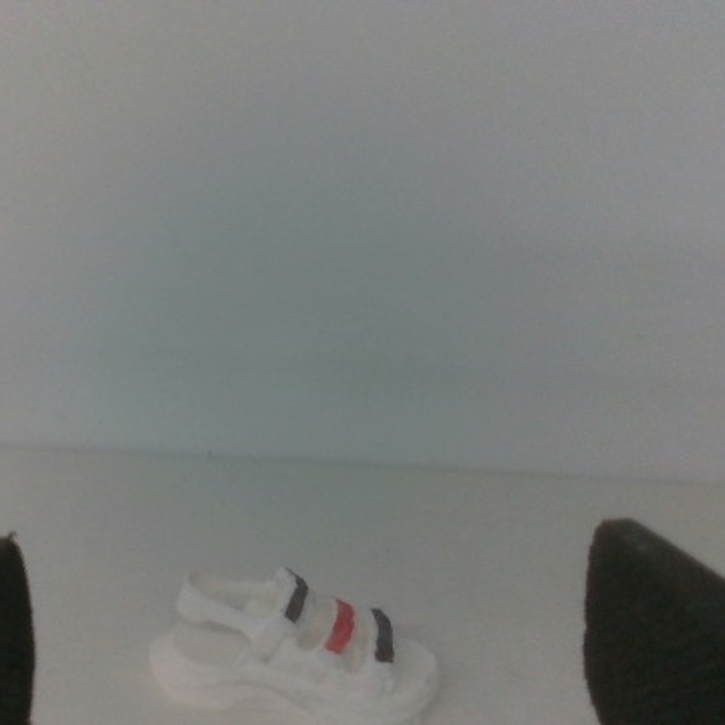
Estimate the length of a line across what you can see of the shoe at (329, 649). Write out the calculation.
Actual size ≈ 12.9 cm
Opposite edges: (170, 629), (438, 664)
Size in the image = √((438 - 170)² + (664 - 629)²) = 270 px
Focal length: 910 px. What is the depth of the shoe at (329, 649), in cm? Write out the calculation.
Depth = focal length · actual size / size in the image = 910 · 12.9 / 270 = 43.5 cm
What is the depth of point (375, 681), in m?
0.405
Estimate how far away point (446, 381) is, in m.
0.661
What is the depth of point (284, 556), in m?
0.547
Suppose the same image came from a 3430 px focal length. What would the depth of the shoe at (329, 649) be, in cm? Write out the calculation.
Depth = focal length · actual size / size in the image = 3430 · 12.9 / 270 = 163.9 cm
